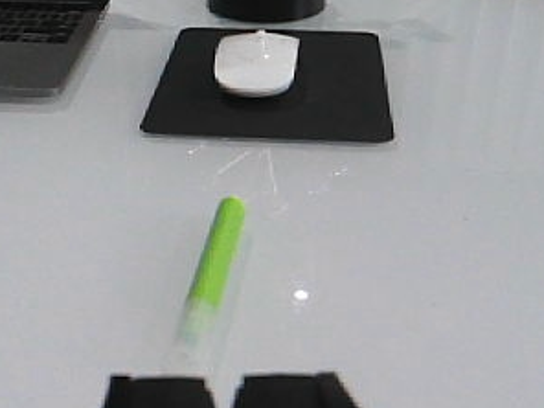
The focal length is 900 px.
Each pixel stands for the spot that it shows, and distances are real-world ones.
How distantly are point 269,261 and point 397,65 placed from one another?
29.0cm

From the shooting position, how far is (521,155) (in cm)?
56.7

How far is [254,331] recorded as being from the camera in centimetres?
40.6

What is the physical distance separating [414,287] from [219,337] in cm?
10.1

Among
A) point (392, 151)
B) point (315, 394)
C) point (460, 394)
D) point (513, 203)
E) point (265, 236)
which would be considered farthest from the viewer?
point (392, 151)

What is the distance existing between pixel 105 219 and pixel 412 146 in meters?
0.204

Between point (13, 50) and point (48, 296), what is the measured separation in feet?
1.030

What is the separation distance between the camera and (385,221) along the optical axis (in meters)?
0.494

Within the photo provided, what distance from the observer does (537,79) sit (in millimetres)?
675

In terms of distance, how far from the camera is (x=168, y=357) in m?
0.388

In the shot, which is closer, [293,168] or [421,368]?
[421,368]

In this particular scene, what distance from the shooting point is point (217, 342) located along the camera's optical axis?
1.308 ft

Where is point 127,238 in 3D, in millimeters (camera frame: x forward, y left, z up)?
(470, 76, -18)

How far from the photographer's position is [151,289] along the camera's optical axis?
432 millimetres

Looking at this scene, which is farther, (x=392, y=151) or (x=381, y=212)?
(x=392, y=151)

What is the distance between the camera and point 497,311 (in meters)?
0.427

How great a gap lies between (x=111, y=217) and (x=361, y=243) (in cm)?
13.5

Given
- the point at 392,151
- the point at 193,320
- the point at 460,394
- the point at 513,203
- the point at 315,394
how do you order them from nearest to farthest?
the point at 315,394 → the point at 460,394 → the point at 193,320 → the point at 513,203 → the point at 392,151

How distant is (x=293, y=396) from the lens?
0.362 ft

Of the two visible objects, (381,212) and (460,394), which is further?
(381,212)

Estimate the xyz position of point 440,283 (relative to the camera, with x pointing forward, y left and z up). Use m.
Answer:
(0.444, -0.081, -0.039)

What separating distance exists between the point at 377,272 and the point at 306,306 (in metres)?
0.047

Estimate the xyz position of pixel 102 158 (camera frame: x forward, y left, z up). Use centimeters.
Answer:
(54.8, 10.4, 2.8)
